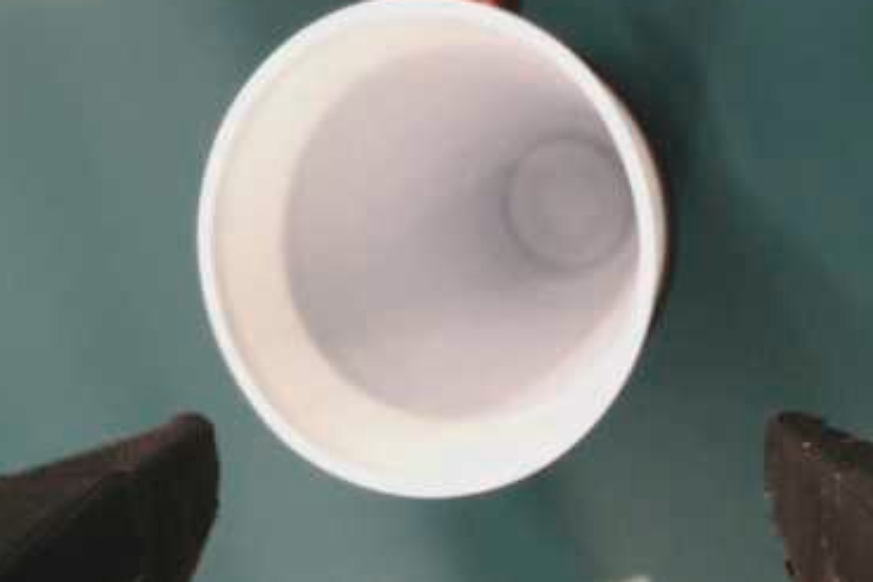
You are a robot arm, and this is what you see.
Width of the paper cup seen at 436,244 please.
0.079 m

How far is the paper cup seen at 436,244 from where the picture was taken?
0.299 m

